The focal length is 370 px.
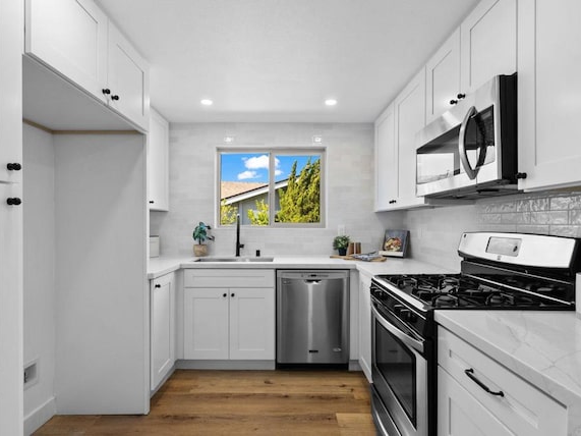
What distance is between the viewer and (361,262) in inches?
129

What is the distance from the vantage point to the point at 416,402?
1.56 meters

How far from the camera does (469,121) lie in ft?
5.52

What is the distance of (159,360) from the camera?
2.66 metres

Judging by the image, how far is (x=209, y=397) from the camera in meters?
2.66

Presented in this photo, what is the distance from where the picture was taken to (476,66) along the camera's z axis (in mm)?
1790

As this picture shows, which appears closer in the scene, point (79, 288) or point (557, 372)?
point (557, 372)

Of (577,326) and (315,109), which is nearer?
(577,326)

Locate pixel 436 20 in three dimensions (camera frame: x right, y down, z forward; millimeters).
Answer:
(759, -1029, 1967)

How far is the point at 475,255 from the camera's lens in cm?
216

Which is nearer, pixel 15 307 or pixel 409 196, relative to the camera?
pixel 15 307

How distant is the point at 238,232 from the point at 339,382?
5.39 ft

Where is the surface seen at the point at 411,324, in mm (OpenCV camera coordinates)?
(527, 464, 1638)

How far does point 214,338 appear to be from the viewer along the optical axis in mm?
3113

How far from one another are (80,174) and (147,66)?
0.82 m

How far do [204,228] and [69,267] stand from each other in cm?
144

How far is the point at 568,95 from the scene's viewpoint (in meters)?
1.22

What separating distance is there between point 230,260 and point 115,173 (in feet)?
5.09

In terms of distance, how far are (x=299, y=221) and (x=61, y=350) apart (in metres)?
2.40

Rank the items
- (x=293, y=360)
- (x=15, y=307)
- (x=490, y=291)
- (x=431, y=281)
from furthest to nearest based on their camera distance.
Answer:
(x=293, y=360) → (x=431, y=281) → (x=490, y=291) → (x=15, y=307)

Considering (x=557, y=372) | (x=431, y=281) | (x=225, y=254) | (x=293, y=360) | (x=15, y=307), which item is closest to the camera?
(x=557, y=372)

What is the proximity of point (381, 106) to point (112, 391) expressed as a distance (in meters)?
3.04

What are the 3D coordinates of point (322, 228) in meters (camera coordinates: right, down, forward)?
(0.33, 0.11, 3.88)
